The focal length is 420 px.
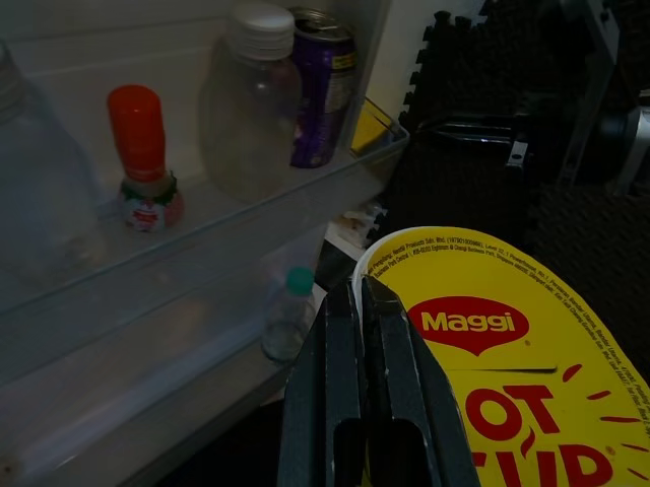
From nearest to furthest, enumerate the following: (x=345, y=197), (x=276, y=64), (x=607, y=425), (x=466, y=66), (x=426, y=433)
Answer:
(x=426, y=433) → (x=607, y=425) → (x=276, y=64) → (x=345, y=197) → (x=466, y=66)

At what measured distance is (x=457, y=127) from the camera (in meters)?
0.296

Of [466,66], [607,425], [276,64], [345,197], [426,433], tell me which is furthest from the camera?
[466,66]

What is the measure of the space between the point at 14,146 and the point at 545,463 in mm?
251

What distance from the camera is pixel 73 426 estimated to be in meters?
0.455

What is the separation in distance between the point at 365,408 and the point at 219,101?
0.251 m

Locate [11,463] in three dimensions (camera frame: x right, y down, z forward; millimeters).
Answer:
(-333, 232, 430)

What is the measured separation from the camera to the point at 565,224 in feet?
2.624

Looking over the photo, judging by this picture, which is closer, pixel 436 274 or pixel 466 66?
pixel 436 274

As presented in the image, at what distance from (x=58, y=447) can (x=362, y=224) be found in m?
0.786

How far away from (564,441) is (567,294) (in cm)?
6.0

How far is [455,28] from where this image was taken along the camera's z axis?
83.7 centimetres

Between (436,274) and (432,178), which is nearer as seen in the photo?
(436,274)

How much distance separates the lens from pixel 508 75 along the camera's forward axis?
31.32 inches

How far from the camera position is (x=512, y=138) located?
267 mm

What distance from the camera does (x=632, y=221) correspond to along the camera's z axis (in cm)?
74.7

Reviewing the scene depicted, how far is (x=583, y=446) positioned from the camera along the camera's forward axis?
12.2 centimetres

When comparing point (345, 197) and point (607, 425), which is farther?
point (345, 197)

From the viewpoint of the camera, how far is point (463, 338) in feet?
0.465

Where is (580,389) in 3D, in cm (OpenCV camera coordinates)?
(8.5, 4.9, 13.8)

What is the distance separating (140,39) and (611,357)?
0.935 feet

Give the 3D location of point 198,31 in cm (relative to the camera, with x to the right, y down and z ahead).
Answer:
(-8.3, -13.6, 26.1)

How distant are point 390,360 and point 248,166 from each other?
251 millimetres
